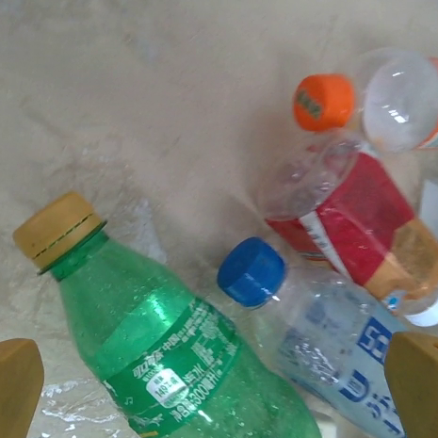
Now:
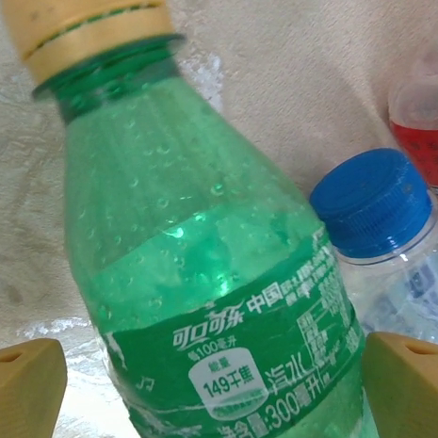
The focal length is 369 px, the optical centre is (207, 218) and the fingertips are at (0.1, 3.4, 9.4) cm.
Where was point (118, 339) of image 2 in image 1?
[109, 382]
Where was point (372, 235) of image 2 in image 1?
[253, 290]
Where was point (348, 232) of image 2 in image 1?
[238, 292]
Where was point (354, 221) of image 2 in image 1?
[239, 285]
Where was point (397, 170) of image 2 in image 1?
[257, 250]
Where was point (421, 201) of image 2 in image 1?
[275, 265]
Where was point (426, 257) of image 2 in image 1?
[290, 296]
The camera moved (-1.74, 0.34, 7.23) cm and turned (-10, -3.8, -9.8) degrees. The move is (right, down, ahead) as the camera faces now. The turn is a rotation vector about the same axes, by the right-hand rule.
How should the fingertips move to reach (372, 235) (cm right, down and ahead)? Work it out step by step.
Match in image 1: (253, 290)
Lens distortion: small
With the camera's turn undone = (253, 290) rotated by (10, 3.8, 9.8) degrees = (269, 234)
Parallax in x = 269 − 372 = -103 px
Pixels from centre = 269 − 207 = 62 px
Depth = (focal length × move right − pixels from centre × move ahead) ÷ parallax = (369 × (-1.74) − 62 × 7.23) ÷ (-103) = (-642.06 − 448.26) ÷ (-103) = -1090.32 ÷ (-103) = 10.6 cm
Right of the camera = (x − centre x) × depth ÷ focal length = (372 − 207) × 10.6 ÷ 369 = 4.7 cm
Down from the camera = (y − centre y) × depth ÷ focal length = (235 − 218) × 10.6 ÷ 369 = 0.5 cm
Offset = (right, down, depth) − fingertips = (4.7, 0.5, 10.6) − (0.1, 3.4, 9.4) = (4.6, -2.9, 1.2) cm
Between the fingers? no
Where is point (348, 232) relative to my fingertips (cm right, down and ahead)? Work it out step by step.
Match in image 1: (238, 292)
Lens distortion: small
With the camera's turn undone = (238, 292) rotated by (10, 3.8, 9.8) degrees = (254, 233)
Parallax in x = 254 − 348 = -94 px
Pixels from centre = 254 − 207 = 47 px
Depth = (focal length × move right − pixels from centre × move ahead) ÷ parallax = (369 × (-1.74) − 47 × 7.23) ÷ (-94) = (-642.06 − 339.81) ÷ (-94) = -981.87 ÷ (-94) = 10.4 cm
Right of the camera = (x − centre x) × depth ÷ focal length = (348 − 207) × 10.4 ÷ 369 = 4.0 cm
Down from the camera = (y − centre y) × depth ÷ focal length = (232 − 218) × 10.4 ÷ 369 = 0.4 cm
Offset = (right, down, depth) − fingertips = (4.0, 0.4, 10.4) − (0.1, 3.4, 9.4) = (3.9, -3.0, 1.0) cm
Between the fingers? no
